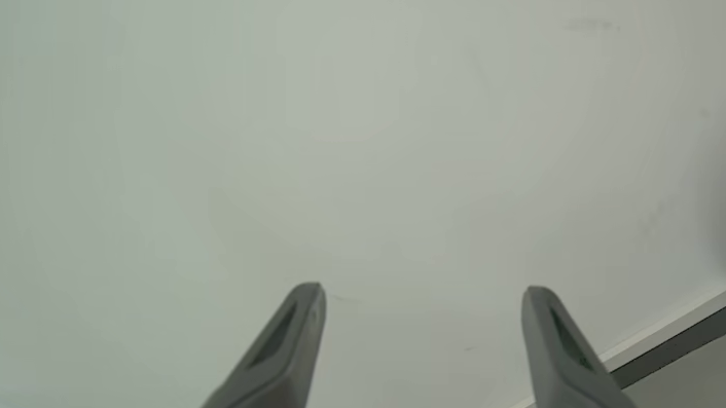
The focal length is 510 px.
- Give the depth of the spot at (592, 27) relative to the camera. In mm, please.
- about 486 millimeters
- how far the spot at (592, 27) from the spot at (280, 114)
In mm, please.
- about 334 millimeters
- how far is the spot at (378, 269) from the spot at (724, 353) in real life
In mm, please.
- about 466 millimeters
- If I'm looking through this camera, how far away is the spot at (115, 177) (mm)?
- about 643 millimeters
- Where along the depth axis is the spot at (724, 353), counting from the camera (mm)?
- about 576 millimeters
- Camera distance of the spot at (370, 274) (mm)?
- about 644 millimeters
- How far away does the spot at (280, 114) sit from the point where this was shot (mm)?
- about 576 millimeters
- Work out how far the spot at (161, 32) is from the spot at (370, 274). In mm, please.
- about 348 millimeters
